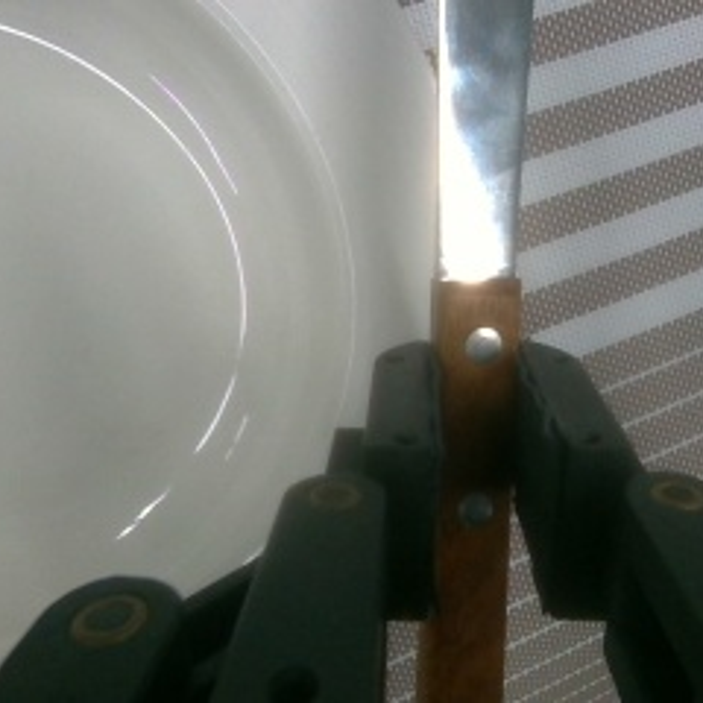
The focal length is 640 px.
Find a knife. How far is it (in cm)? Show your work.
Position in the image: (478, 590)
Edge pixels: (439, 350), (515, 352)
Size in the image = √((515 - 439)² + (352 - 350)²) = 76 px
True size ≈ 1.1 cm
Depth = focal length · true size / size in the image = 640 · 1.1 / 76 = 9.3 cm
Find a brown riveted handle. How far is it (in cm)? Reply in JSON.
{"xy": [464, 631], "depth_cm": 9.2}
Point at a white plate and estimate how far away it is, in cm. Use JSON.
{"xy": [115, 197], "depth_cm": 14.8}
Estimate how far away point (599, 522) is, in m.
0.073
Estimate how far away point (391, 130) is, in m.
0.137
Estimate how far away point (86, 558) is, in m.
0.146
